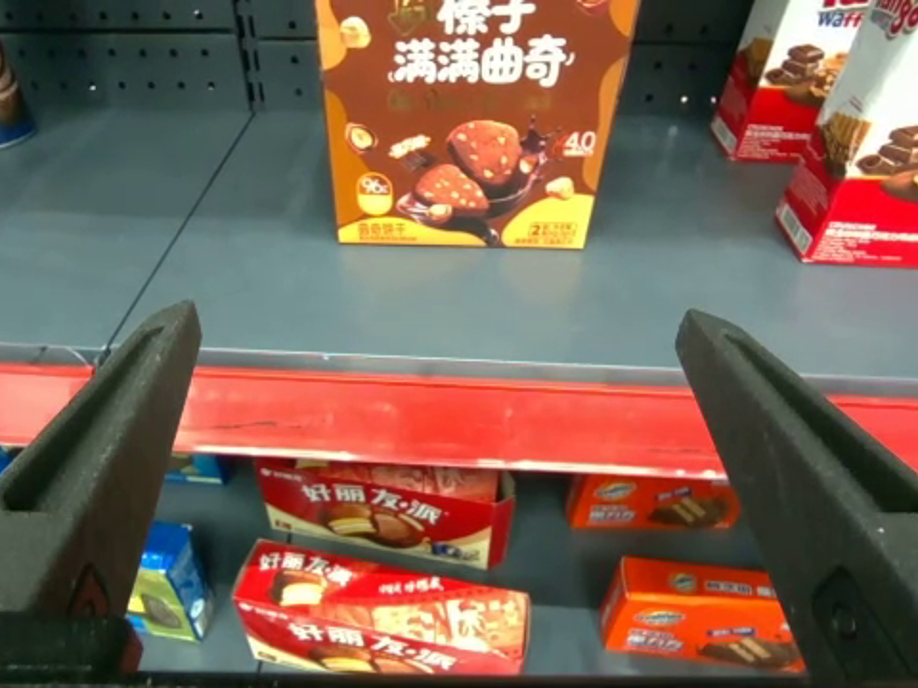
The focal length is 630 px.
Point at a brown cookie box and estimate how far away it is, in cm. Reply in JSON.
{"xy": [480, 115], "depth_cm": 29.7}
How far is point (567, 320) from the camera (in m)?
0.300
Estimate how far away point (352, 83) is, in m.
0.290
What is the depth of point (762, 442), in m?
0.098
